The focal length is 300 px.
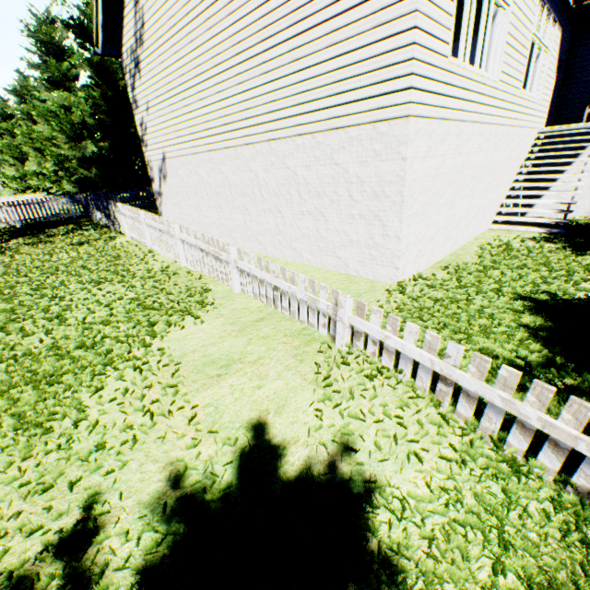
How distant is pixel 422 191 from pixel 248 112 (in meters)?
4.15

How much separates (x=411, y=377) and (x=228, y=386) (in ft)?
6.53

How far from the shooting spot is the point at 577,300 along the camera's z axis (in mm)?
4406

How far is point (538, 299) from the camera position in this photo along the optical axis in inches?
174

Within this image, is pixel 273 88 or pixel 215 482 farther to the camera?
pixel 273 88

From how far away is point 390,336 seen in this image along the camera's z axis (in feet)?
9.80

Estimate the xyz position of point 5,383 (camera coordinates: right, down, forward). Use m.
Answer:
(-3.37, 1.03, 3.44)

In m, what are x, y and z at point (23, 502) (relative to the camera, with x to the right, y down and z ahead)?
(-2.11, 1.62, 2.29)

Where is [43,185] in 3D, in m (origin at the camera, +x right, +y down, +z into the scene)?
(-26.11, -11.35, 30.66)

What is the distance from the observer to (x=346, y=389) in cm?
300

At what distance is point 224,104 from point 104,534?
786 cm

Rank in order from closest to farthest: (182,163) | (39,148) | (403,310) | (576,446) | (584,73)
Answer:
(576,446)
(403,310)
(182,163)
(584,73)
(39,148)

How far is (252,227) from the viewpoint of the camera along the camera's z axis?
7.77 metres

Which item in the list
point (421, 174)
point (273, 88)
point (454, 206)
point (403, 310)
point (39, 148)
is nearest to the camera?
point (403, 310)

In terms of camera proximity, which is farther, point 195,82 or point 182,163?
point 182,163

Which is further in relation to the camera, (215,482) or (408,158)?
(408,158)

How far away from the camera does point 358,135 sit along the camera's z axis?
4883 mm

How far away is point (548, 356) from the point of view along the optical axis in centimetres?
326

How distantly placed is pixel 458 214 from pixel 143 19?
32.3 feet

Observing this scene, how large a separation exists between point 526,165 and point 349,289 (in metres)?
8.92

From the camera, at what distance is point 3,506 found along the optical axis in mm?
2275

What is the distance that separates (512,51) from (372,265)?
6092 millimetres

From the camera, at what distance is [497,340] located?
11.5 feet
